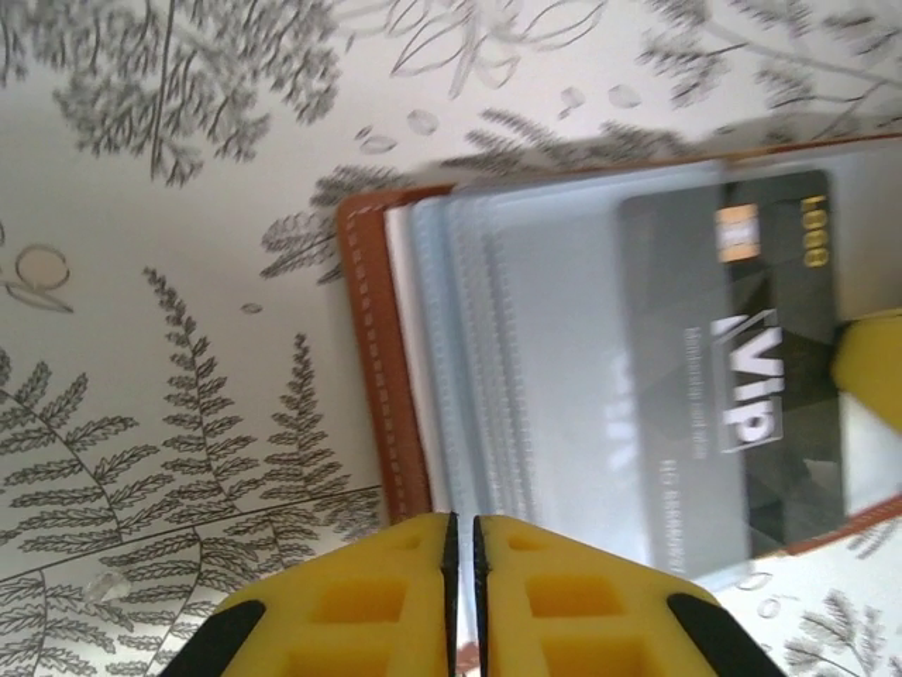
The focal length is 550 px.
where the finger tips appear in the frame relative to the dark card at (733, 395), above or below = below
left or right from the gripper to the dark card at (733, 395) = right
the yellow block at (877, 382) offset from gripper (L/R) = 0.088 meters to the right
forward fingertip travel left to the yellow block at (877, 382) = 0.031 meters
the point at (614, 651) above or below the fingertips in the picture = below
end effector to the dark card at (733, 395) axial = 0.035 meters
